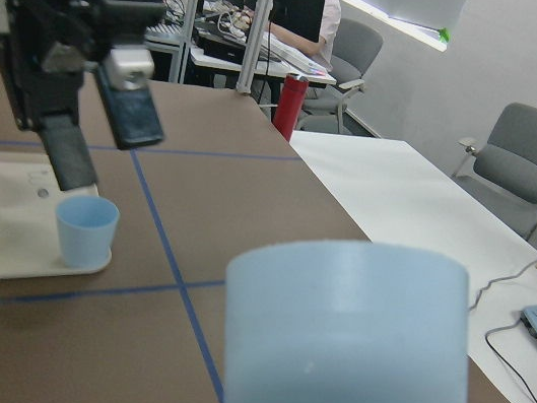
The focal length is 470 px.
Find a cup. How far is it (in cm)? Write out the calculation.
Pixel: (87, 217)
Endpoints: (87, 196), (87, 268)
Size in pixels = 268 - 196 = 72 px
Physical size ≈ 9.7 cm
Depth = focal length · physical size / size in pixels = 470 · 9.7 / 72 = 63.3 cm
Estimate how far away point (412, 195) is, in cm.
141.5
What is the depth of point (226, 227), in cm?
81.6
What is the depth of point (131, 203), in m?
0.795
